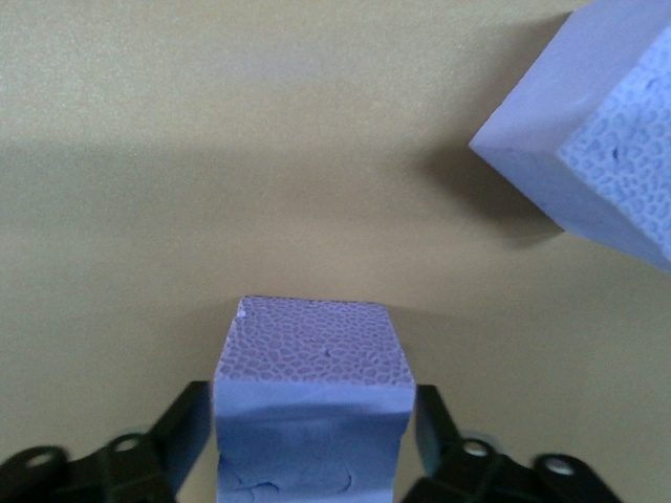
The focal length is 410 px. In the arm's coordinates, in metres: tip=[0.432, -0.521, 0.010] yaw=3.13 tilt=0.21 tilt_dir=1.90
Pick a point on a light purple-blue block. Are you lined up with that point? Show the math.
Light purple-blue block: pixel (311, 402)
Where the gripper would land: (313, 409)
Offset right in the image ≈ 0.001 m
Offset up in the image ≈ 0.034 m
Image right, in the arm's axes = (cos(yaw), sin(yaw)) = (cos(3.13), sin(3.13)) = (-1.000, 0.012)
Image up, in the arm's axes = (-sin(yaw), cos(yaw)) = (-0.012, -1.000)
Move = offset right · image right + offset up · image up = 0.001 · (-1.000, 0.012) + 0.034 · (-0.012, -1.000) = (-0.001, -0.034) m
New position = tip + move = (0.432, -0.521) + (-0.001, -0.034) = (0.431, -0.555) m
Length of the move = √((-0.001)² + (-0.034)²) = 0.034 m
Lined up (within 0.02 m)? 0.034 ≥ 0.02, so no
